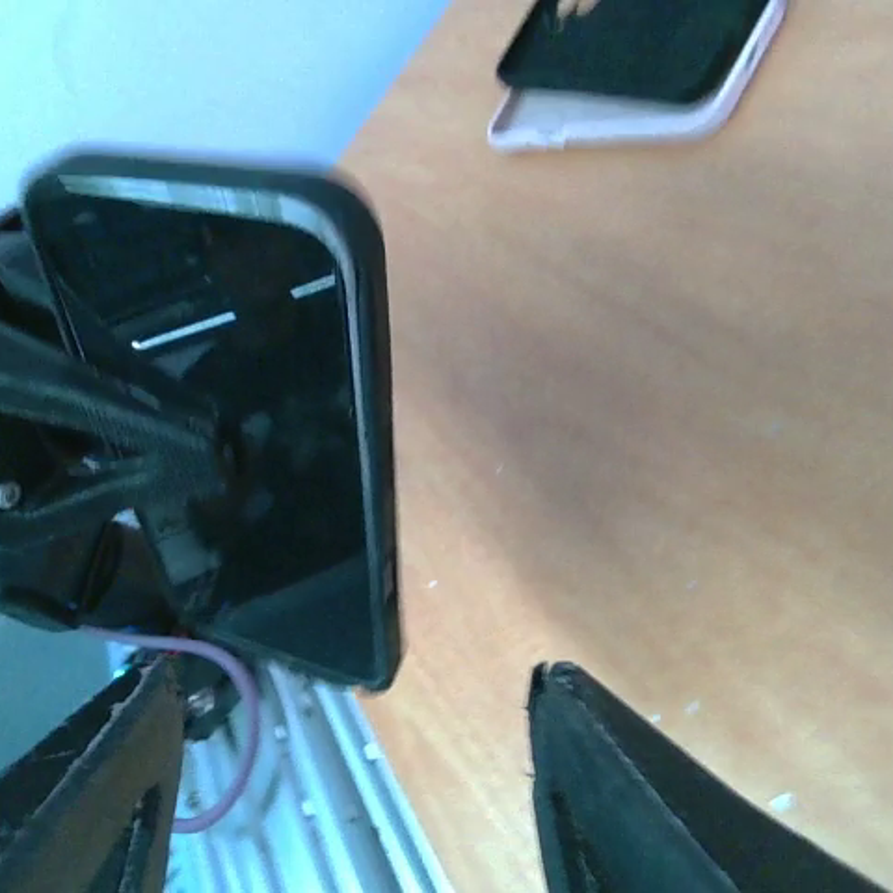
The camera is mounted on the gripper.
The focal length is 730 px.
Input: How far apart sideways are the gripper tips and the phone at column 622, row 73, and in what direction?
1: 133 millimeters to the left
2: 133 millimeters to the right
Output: 2
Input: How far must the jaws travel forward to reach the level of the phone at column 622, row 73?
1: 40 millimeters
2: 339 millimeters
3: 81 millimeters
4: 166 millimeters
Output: 2
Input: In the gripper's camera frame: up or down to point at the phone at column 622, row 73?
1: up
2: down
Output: 1
